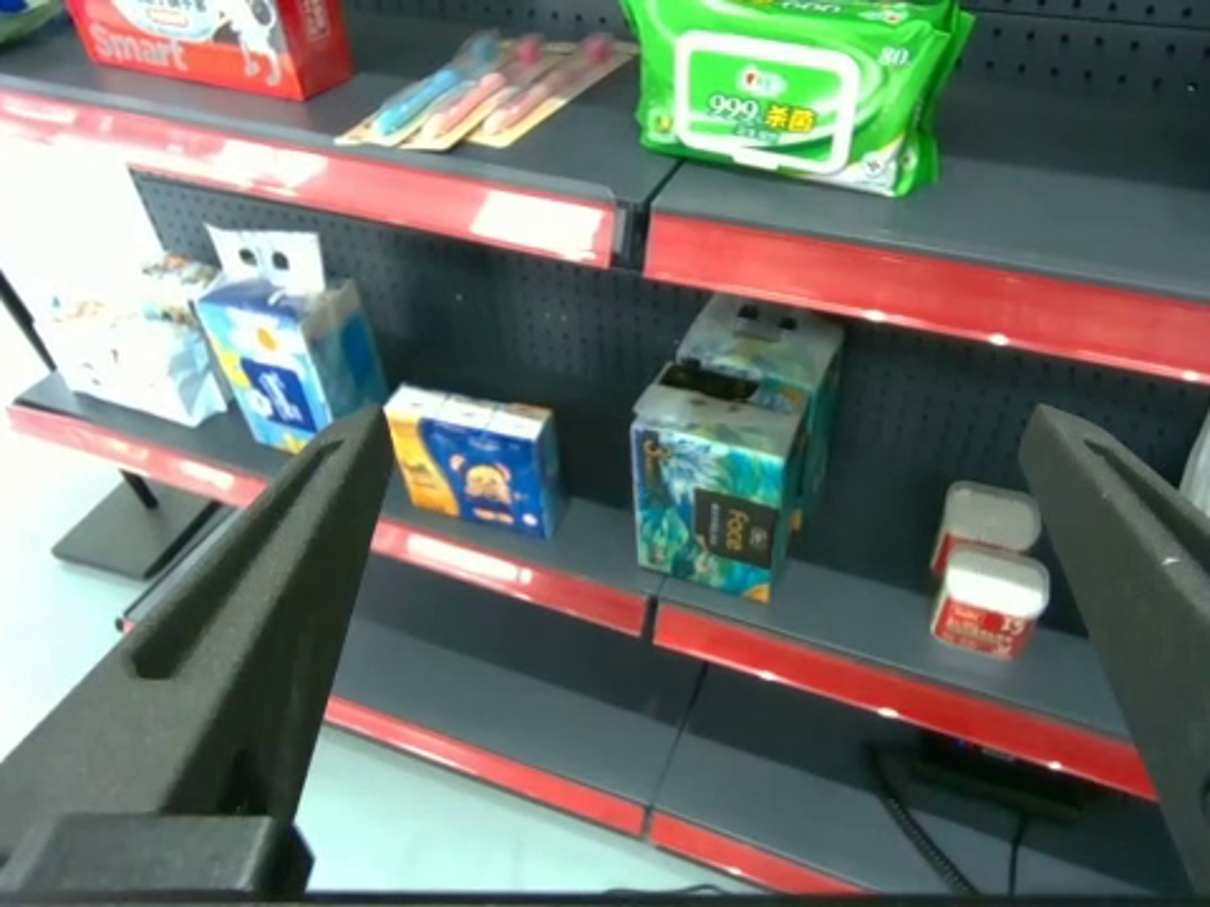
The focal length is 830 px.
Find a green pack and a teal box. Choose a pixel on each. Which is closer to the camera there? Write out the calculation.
Green pack: pixel (787, 84), depth ≈ 48.8 cm
Teal box: pixel (714, 442), depth ≈ 66.1 cm
Depths: 48.8 < 66.1
Closer to the camera: green pack
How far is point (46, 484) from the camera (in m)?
1.542
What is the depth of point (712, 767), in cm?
102.6
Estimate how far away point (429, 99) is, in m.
0.607
